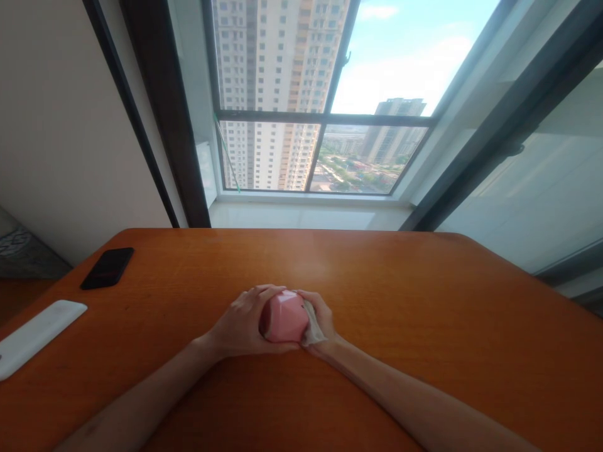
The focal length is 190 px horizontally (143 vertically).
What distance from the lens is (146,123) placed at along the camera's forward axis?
41.3 cm

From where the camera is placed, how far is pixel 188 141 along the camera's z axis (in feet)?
1.707

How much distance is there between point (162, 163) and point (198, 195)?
7.53 inches

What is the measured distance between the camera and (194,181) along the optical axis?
0.620 meters

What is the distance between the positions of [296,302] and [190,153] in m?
0.619

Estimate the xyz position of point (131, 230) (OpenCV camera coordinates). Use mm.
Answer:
(-641, 25, 623)

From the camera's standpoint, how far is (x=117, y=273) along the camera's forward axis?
1.307ft

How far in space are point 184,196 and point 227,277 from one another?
43.4cm

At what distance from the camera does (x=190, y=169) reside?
580 millimetres

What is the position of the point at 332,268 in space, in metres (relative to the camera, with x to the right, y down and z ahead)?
(0.079, 0.151, 0.553)

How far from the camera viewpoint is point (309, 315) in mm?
329

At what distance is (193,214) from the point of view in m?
0.705

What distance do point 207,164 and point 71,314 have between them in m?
1.892

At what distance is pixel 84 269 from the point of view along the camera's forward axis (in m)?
0.425

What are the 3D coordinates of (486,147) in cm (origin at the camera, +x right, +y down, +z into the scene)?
(55.7, -32.2, 72.8)

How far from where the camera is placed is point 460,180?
2.661 feet

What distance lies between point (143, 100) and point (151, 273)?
22.56 inches
